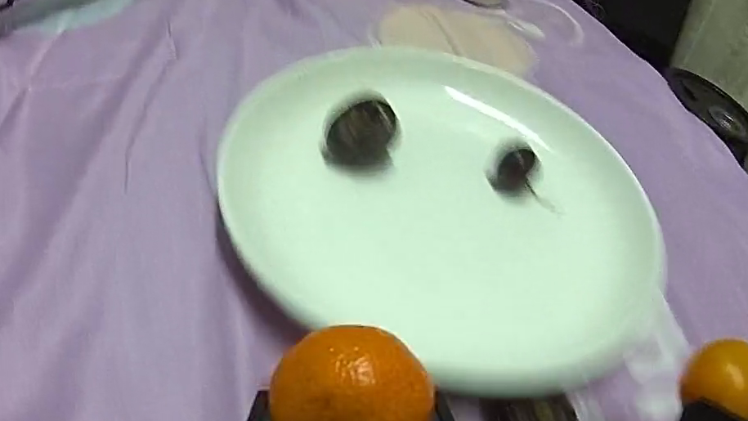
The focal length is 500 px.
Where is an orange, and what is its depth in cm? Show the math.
Position in the image: (350, 392)
Edges: (270, 406), (432, 406)
Apparent span = 432 - 270 = 162 px
Physical span ~ 3.6 cm
Distance = focal length * physical span / apparent span = 500 * 3.6 / 162 = 11.1 cm
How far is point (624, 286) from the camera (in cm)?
24.6
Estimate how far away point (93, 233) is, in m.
0.248
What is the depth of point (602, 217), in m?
0.287
